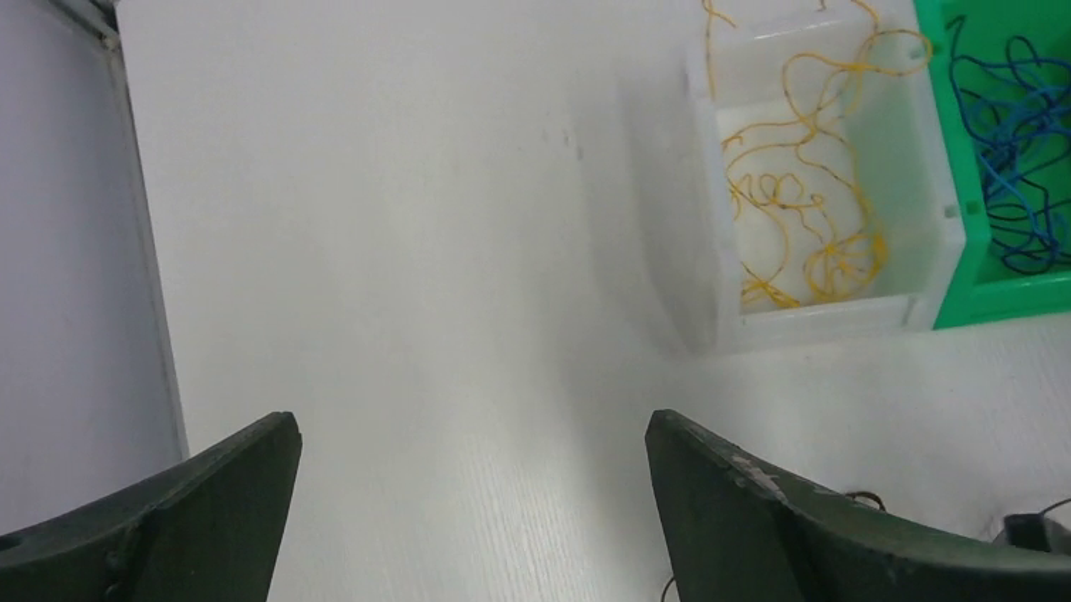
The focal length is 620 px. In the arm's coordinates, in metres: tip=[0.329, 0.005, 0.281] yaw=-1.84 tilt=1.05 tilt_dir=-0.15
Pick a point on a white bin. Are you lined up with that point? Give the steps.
White bin: at (889, 127)
Going straight down, the gripper lands at: (556, 429)
Error right in the image ≈ 0.198 m
Error up in the image ≈ 0.167 m
Image right, in the arm's axes = (cos(yaw), sin(yaw)) = (cos(-1.84), sin(-1.84)) = (-0.266, -0.964)
Image up, in the arm's axes = (-sin(yaw), cos(yaw)) = (0.964, -0.266)
Move = error right · image right + error up · image up = 0.198 · (-0.266, -0.964) + 0.167 · (0.964, -0.266) = (0.108, -0.235) m
Goal = tip + move = (0.329, 0.005) + (0.108, -0.235) = (0.437, -0.230) m
Length of the move = √(0.108² + (-0.235)²) = 0.259 m
Lined up (within 0.02 m)? 0.259 ≥ 0.02, so no
